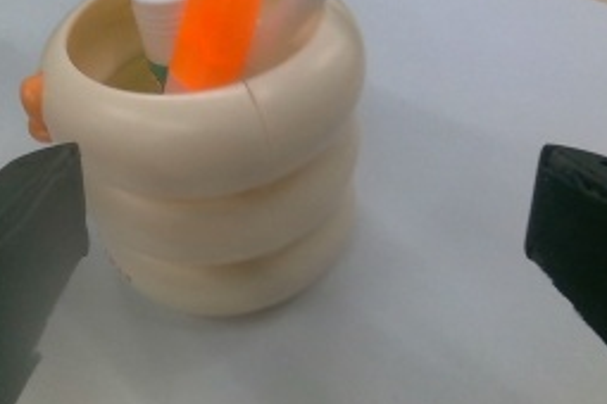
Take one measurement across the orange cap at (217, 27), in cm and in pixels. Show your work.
Actual span ≈ 2.2 cm
Edges: (184, 18), (250, 36)
Span in pixels = √((250 − 184)² + (36 − 18)²) = 68 px
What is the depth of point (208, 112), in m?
0.127
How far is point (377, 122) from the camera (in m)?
0.258
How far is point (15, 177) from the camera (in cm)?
8.1
